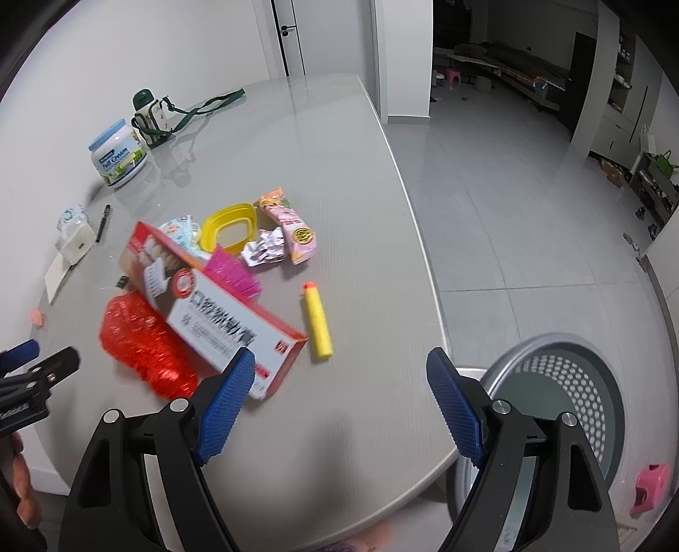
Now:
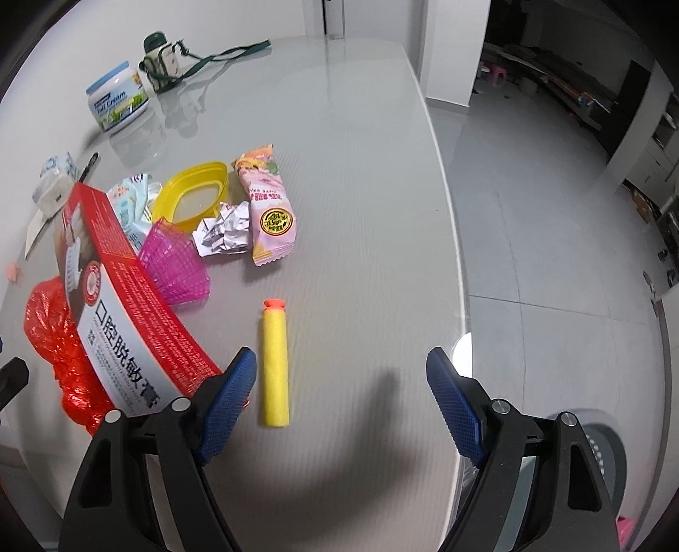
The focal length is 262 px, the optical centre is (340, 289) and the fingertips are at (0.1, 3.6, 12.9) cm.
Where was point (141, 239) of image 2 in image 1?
[203, 259]
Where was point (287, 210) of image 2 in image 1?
[308, 228]
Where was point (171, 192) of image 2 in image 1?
[209, 228]
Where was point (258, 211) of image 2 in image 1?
[289, 231]
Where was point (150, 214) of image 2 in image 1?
[196, 245]
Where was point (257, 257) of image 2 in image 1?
[295, 259]
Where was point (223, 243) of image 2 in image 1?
[267, 255]
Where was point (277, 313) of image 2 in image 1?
[314, 290]
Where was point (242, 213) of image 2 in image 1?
[278, 234]
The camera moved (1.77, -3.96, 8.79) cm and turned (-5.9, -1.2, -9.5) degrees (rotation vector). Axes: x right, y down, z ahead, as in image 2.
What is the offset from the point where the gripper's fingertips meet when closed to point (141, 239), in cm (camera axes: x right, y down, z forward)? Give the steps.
In image 1: (203, 259)
Lens distortion: too large to triangulate
Depth by eye ≈ 14.9 cm
Right of the camera ≈ -14.7 cm
Down from the camera ≈ -3.7 cm
From the fingertips = (right, down, depth) - fingertips = (-14.7, -3.7, 14.9) - (0.1, 3.6, 12.9) = (-14.8, -7.3, 2.0) cm
Is that point where the fingertips would close? no
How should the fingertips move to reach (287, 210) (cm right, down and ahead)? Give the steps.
In image 1: (308, 228)
Lens distortion: small
Corrected for the turn = (308, 228) rotated by (5.9, 1.2, 9.5) degrees = (326, 195)
Shift in x = 326 - 287 = 39 px
Pixels from centre = 326 - 340 = -14 px
Depth = (focal length · move right - pixels from centre · move ahead) / shift = (262 · 1.77 - (-14) · 8.79) / 39 = (463.74 - (-123.06)) / 39 = 586.8 / 39 = 15.0 cm
Right of the camera ≈ -3.2 cm
Down from the camera ≈ -4.8 cm
From the fingertips = (right, down, depth) - fingertips = (-3.2, -4.8, 15.0) - (0.1, 3.6, 12.9) = (-3.3, -8.4, 2.1) cm
Is that point where the fingertips would close? no
